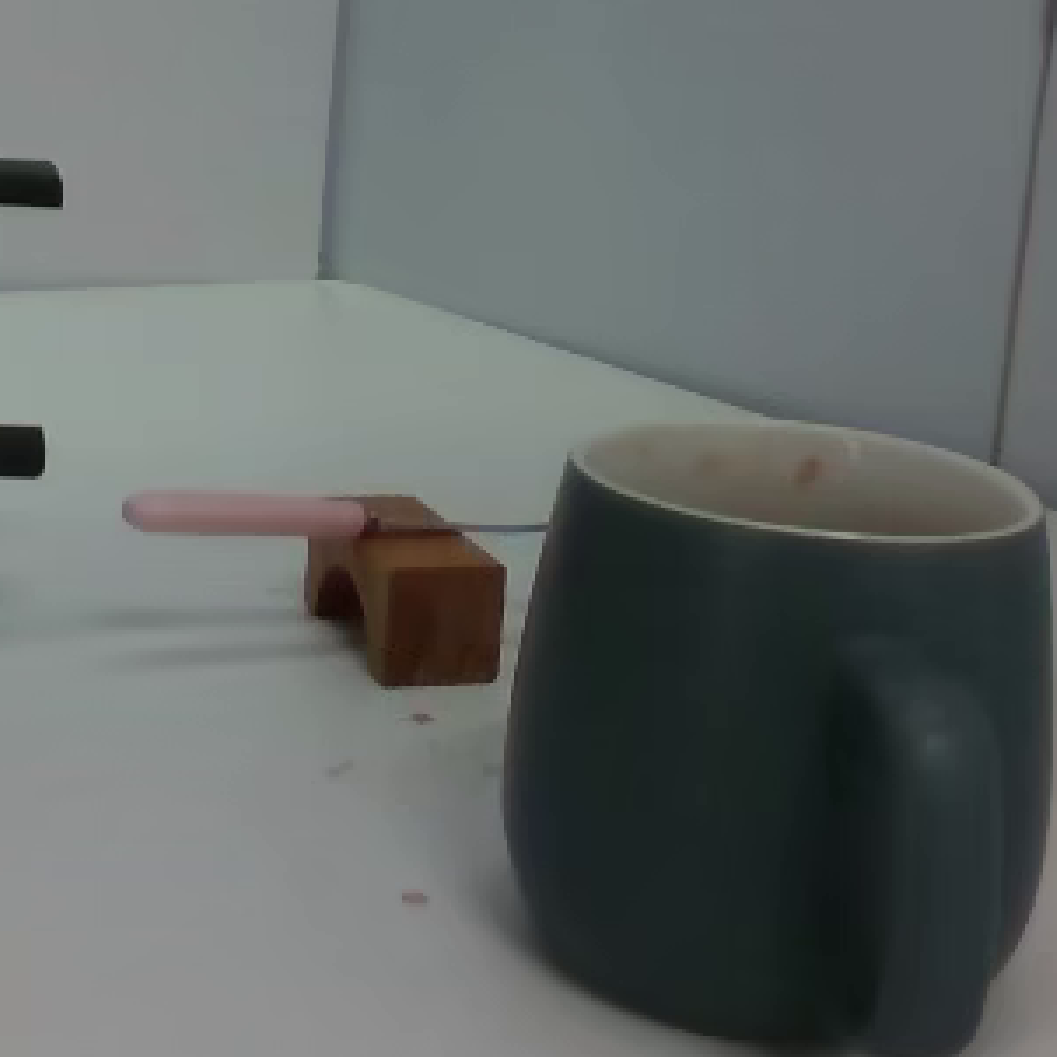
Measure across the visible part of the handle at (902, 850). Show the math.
Physical size ~ 2.1 cm
Opposite edges: (848, 850), (999, 850)
Apparent size = 999 - 848 = 151 px
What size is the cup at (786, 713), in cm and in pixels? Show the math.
Physical size ~ 10.9 cm
Opposite edges: (743, 1038), (824, 428)
Apparent size = sqrt((824 - 743)**2 + (1038 - 428)**2) = 615 px
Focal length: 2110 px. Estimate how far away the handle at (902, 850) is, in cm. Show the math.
Depth = focal length * physical size / apparent size = 2110 * 2.1 / 151 = 29.3 cm
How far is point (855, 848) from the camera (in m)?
0.311
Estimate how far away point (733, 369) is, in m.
0.823
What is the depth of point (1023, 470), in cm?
71.6
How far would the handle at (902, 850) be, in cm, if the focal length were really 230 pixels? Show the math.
Depth = focal length * physical size / apparent size = 230 * 2.1 / 151 = 3.2 cm
